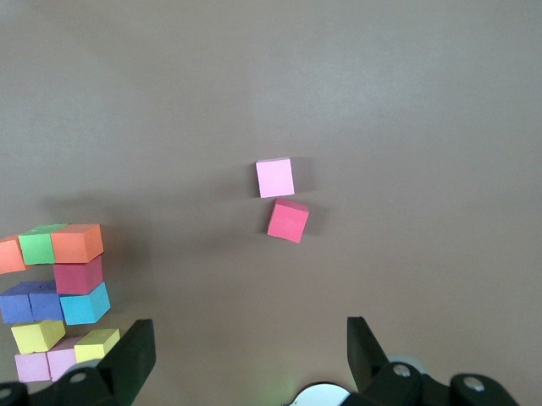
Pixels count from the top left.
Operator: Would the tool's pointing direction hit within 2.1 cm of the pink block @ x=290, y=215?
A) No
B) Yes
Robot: A) No
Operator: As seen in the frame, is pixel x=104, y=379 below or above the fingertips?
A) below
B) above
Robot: A) below
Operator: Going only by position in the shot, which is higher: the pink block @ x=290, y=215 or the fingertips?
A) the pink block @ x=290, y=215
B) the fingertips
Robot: A) the pink block @ x=290, y=215
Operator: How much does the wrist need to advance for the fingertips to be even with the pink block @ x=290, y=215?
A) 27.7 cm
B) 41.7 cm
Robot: B) 41.7 cm
